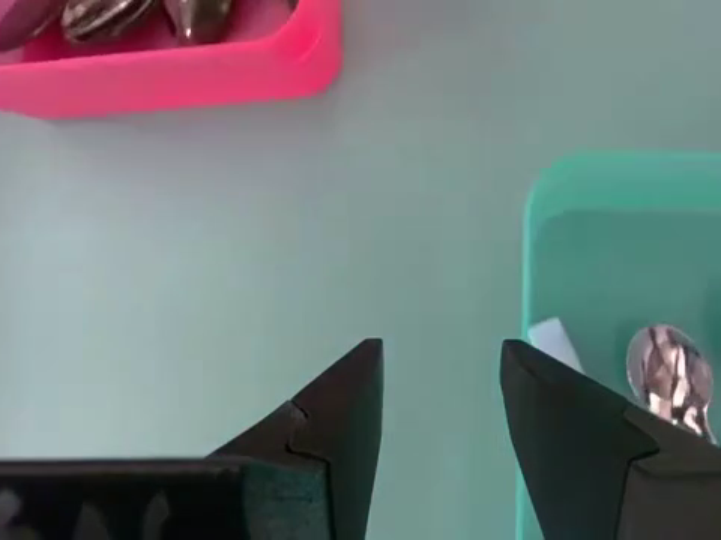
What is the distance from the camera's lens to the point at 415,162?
213 mm

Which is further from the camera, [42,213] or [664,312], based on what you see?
[42,213]

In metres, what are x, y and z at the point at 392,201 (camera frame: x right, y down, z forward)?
(0.015, -0.030, 0.215)

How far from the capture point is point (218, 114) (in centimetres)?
23.7

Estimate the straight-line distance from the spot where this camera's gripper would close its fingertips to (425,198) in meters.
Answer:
0.12

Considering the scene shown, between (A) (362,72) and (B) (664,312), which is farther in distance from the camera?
(A) (362,72)

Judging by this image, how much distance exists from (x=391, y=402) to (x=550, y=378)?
14.1 centimetres

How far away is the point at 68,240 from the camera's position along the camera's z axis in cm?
25.6

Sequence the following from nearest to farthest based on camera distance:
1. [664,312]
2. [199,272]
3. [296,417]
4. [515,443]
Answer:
[296,417], [515,443], [664,312], [199,272]

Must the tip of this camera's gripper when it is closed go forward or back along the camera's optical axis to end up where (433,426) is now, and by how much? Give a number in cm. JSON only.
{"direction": "forward", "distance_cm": 10.1}

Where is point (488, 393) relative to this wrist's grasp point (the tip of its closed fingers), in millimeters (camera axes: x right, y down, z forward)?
(36, 33, 96)

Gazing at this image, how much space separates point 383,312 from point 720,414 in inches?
5.59

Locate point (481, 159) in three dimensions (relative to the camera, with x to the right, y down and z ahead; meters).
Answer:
(0.052, -0.047, 0.206)

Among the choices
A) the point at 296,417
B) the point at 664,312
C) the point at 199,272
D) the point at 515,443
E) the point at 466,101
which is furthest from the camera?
the point at 199,272

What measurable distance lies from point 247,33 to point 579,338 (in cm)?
20.3

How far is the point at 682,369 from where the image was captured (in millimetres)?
176

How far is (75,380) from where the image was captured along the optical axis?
25.4cm

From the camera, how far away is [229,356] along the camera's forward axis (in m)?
0.23

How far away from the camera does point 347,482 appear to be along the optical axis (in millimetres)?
70

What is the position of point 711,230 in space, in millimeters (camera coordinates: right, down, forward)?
(140, -16, 182)

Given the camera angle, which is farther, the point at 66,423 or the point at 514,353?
the point at 66,423

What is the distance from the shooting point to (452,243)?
208 millimetres

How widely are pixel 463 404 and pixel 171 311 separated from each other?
5.68 inches

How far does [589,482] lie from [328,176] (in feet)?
0.59

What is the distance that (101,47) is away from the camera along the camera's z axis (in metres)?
0.24

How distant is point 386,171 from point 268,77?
6.2cm

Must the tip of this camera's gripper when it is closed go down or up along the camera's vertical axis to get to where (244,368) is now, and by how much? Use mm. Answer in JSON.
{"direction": "down", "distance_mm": 26}
